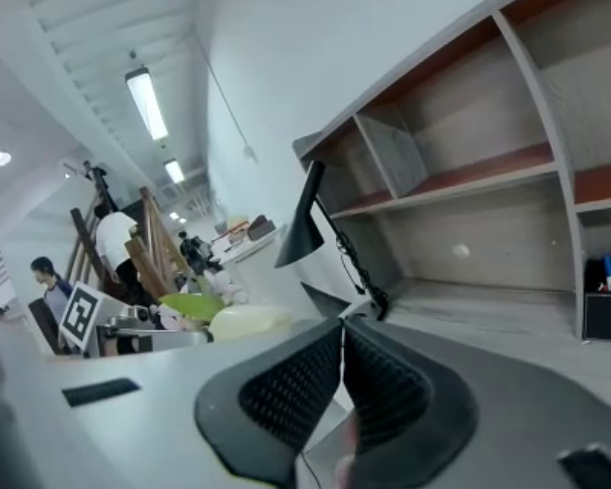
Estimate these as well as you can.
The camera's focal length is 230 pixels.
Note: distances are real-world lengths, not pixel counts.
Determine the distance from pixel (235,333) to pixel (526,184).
0.534 m
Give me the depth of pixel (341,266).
1.402 m
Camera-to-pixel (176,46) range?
1.526 m
